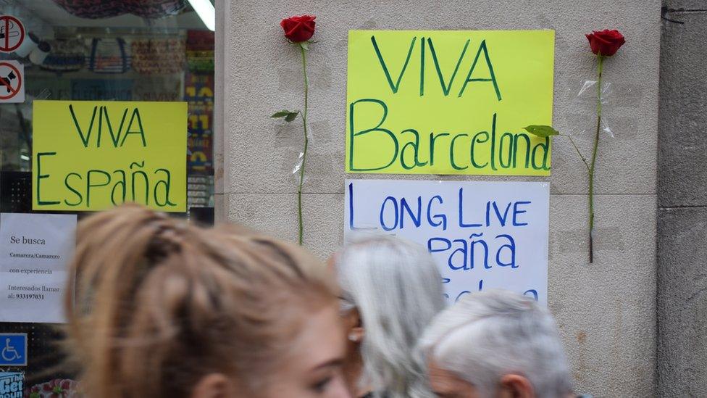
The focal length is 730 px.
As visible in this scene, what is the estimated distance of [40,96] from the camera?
3809 mm

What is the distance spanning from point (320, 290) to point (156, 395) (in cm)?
27

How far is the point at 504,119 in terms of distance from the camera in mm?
3273

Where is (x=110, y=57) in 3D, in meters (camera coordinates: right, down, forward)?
(-1.28, -0.74, 3.82)

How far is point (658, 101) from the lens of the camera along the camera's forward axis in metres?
3.26

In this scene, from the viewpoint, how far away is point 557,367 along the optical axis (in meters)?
1.52

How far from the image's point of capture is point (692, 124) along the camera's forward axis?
3.38 metres

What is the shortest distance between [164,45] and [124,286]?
10.3 feet

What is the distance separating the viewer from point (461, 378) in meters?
1.55

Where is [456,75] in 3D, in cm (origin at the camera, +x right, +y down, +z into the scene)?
(47, -56, 329)

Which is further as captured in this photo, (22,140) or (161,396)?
(22,140)

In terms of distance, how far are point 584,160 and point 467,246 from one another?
65 cm

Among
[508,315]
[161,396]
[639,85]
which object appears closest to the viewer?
[161,396]

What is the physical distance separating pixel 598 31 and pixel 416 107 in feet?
2.82

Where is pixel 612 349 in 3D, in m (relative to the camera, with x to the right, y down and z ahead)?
(1.16, 0.67, 3.26)

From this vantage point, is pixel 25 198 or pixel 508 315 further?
pixel 25 198

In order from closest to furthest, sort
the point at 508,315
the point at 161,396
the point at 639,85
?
the point at 161,396, the point at 508,315, the point at 639,85

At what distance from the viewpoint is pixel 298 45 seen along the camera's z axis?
3.30m

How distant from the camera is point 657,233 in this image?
10.9ft

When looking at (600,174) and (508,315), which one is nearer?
(508,315)

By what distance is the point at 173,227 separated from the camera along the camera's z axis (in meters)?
1.00

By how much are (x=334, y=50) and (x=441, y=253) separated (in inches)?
40.8

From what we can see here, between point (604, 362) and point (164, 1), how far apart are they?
9.29 ft
